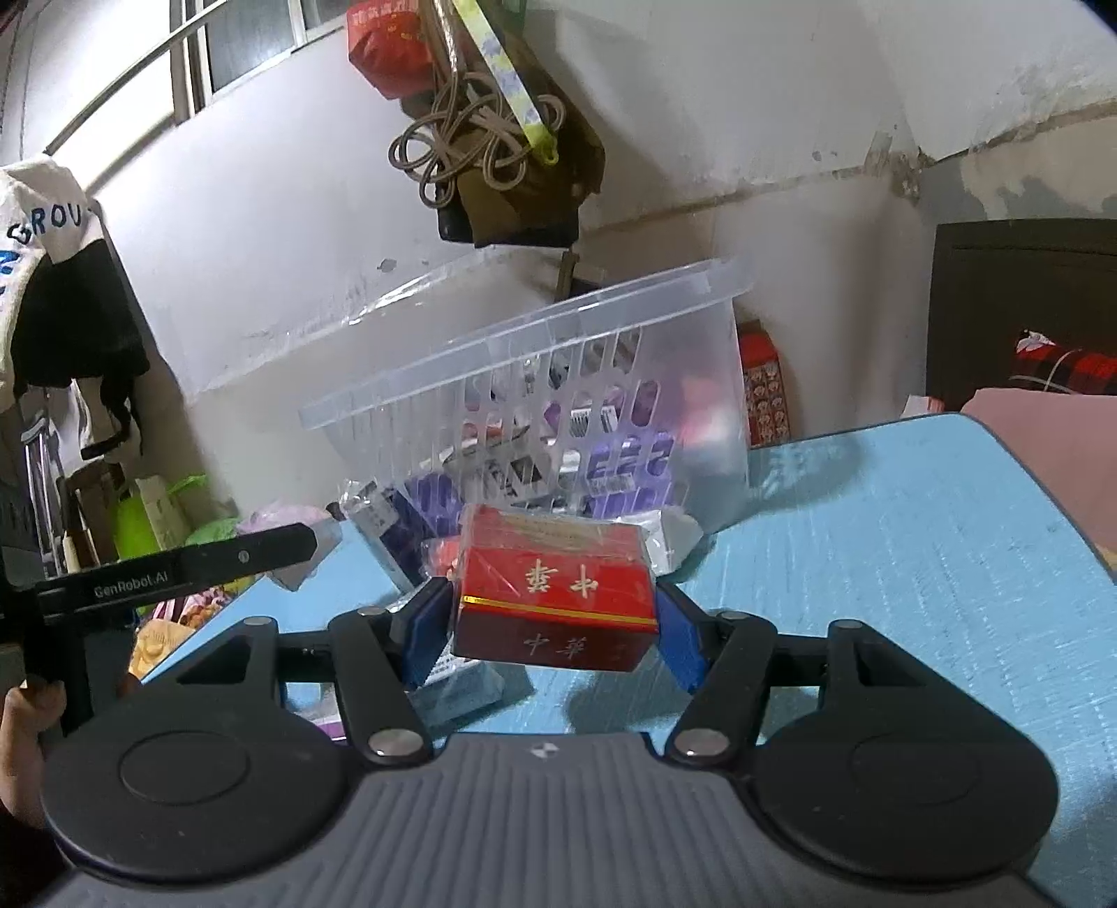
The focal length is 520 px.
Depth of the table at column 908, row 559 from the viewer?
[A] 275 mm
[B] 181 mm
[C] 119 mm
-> B
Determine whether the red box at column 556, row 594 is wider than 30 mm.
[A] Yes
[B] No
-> A
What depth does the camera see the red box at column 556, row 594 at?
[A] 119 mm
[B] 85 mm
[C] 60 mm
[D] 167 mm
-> A
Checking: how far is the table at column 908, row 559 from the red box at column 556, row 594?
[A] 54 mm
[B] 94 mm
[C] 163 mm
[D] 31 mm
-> C
